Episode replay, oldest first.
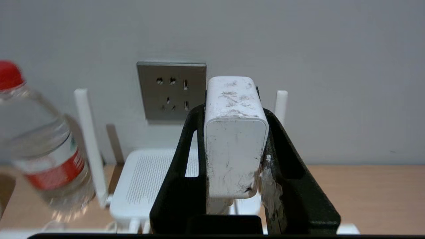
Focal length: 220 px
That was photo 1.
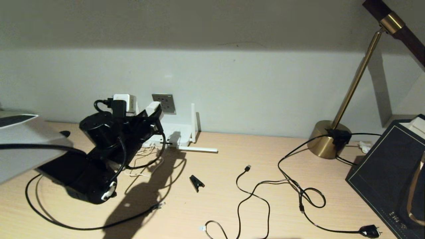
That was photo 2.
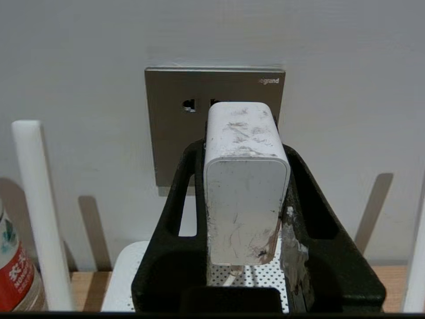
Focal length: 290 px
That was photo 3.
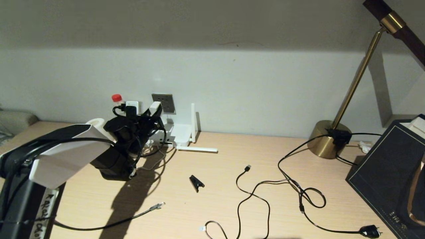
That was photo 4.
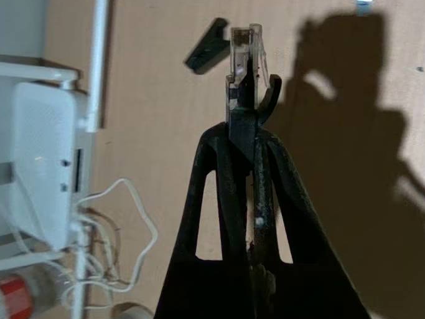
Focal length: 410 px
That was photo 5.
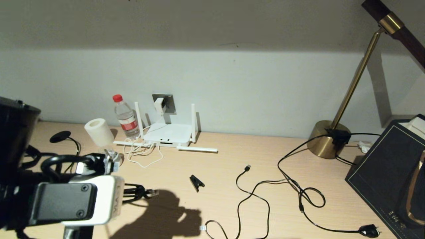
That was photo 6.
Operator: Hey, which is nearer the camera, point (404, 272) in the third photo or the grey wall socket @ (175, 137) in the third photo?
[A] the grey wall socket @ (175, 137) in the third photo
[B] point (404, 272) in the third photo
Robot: [A] the grey wall socket @ (175, 137) in the third photo
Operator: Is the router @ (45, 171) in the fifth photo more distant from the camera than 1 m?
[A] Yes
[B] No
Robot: [B] No
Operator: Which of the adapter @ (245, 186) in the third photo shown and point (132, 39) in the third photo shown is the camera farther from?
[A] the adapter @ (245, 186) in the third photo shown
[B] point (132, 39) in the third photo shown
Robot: [B] point (132, 39) in the third photo shown
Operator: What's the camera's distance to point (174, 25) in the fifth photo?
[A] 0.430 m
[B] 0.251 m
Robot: [A] 0.430 m
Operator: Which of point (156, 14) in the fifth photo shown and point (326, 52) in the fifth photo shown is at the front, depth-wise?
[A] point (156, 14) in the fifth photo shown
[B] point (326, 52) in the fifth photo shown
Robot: [B] point (326, 52) in the fifth photo shown
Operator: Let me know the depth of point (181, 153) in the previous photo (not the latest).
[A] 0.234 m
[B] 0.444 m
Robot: [B] 0.444 m
